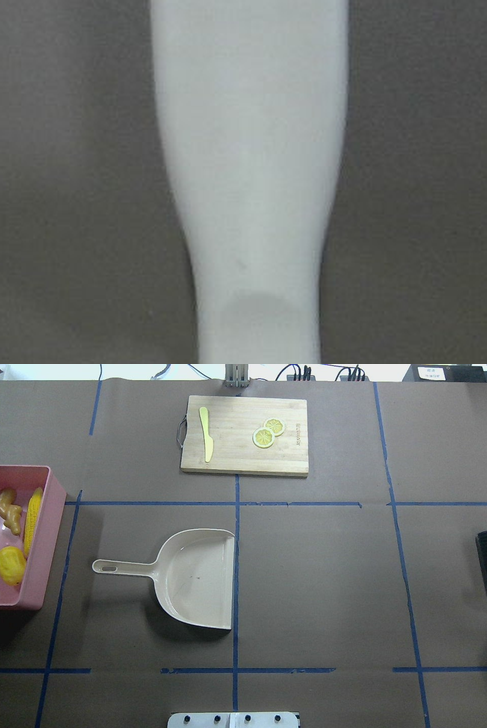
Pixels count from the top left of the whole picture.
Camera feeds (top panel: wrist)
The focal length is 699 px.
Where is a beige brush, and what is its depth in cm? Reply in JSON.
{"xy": [243, 83], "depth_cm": 13.9}
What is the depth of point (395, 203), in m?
0.196
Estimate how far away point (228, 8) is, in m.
0.140
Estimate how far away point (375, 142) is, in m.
0.196
